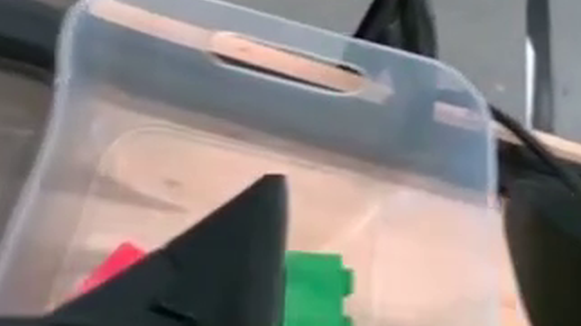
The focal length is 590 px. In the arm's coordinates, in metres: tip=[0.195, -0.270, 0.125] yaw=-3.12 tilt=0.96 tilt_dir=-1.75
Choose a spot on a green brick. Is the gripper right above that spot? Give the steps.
Green brick: at (316, 305)
Where the gripper would land: (288, 320)
Gap right in the picture ~ 0.009 m
Gap up in the picture ~ 0.006 m
Picture right, in the arm's axes = (cos(yaw), sin(yaw)) = (cos(-3.12), sin(-3.12)) = (-1.000, -0.022)
Picture up, in the arm's axes = (-sin(yaw), cos(yaw)) = (0.022, -1.000)
Move = gap right * picture right + gap up * picture up = 0.009 * (-1.000, -0.022) + 0.006 * (0.022, -1.000) = (-0.009, -0.006) m
Goal = tip + move = (0.195, -0.270) + (-0.009, -0.006) = (0.186, -0.276) m
Distance to move = sqrt((-0.009)**2 + (-0.006)**2) = 0.011 m
Lined up (within 0.02 m)? 0.011 < 0.02, so yes
